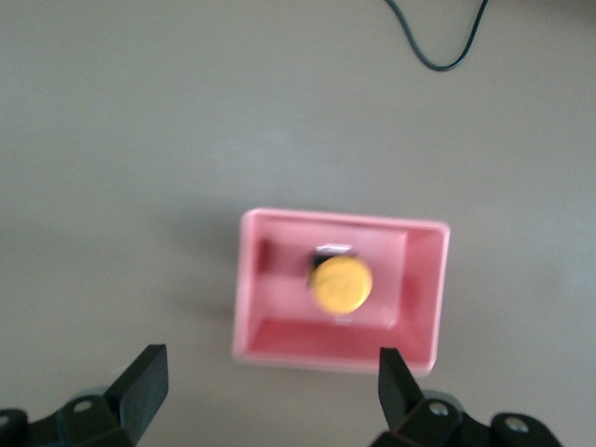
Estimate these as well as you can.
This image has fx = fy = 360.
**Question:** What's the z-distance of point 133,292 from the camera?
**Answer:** 324 mm

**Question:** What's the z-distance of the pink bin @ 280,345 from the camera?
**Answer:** 277 mm

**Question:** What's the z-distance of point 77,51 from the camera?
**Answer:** 308 mm

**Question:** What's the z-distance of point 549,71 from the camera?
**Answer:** 314 mm

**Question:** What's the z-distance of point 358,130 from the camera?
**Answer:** 316 mm

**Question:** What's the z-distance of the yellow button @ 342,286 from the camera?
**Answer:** 240 mm

